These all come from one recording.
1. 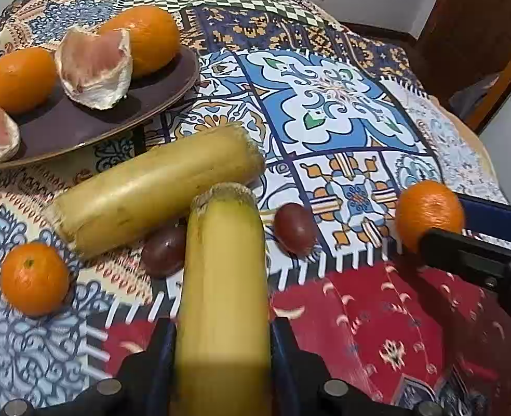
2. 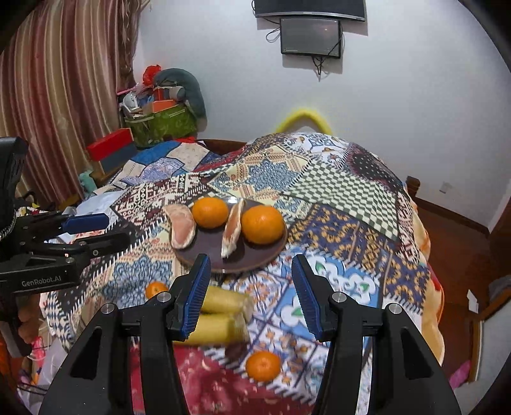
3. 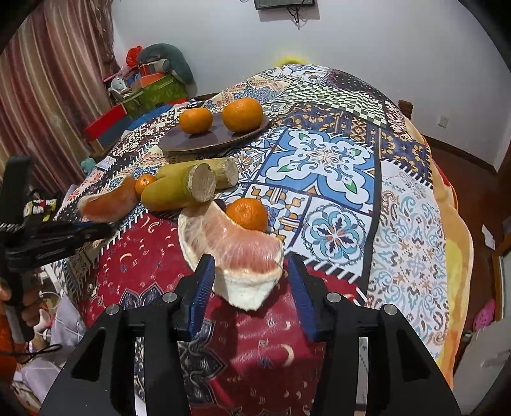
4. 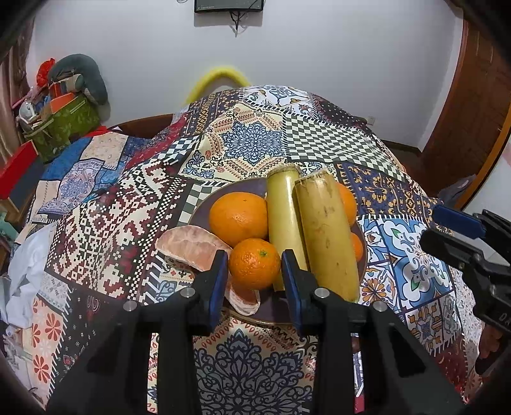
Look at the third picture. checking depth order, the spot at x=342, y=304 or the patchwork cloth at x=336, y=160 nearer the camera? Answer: The spot at x=342, y=304
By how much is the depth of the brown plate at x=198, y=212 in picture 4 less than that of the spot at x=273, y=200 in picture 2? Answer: 0.193 meters
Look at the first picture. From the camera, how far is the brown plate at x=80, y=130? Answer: About 0.179 meters
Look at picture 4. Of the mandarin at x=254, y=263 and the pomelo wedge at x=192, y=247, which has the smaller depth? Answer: The mandarin
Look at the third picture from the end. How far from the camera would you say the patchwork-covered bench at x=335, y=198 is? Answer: About 0.394 meters
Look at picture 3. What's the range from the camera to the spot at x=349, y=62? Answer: About 0.926 meters
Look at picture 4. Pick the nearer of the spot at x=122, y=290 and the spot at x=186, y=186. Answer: The spot at x=122, y=290
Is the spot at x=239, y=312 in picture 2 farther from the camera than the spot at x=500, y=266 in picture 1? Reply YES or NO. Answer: YES
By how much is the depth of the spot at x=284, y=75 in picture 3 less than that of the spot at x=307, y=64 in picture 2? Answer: 0.528 meters
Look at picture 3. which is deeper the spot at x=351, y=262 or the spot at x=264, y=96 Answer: The spot at x=264, y=96
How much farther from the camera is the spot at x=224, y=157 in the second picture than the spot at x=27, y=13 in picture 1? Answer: 0.398 meters
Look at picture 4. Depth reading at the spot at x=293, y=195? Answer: About 0.163 meters
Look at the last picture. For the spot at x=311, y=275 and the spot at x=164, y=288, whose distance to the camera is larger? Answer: The spot at x=164, y=288
